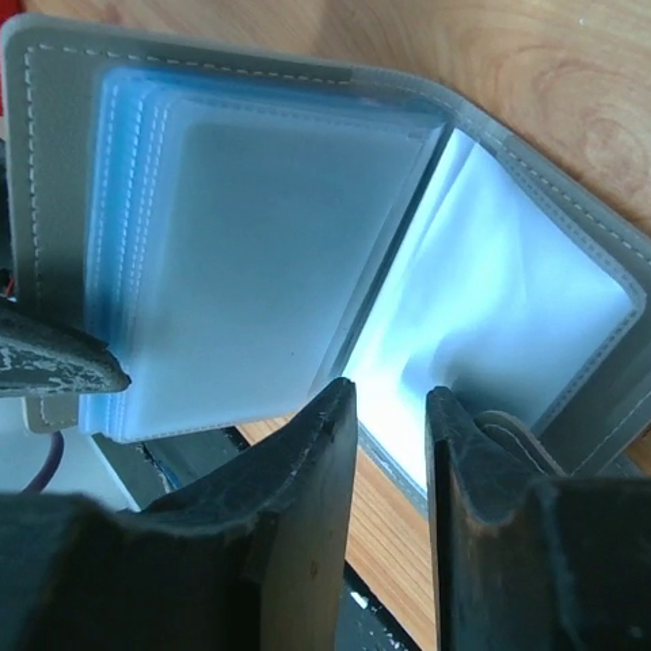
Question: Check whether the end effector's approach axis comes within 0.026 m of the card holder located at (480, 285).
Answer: no

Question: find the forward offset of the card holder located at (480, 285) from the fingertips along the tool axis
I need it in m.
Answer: 0.010 m

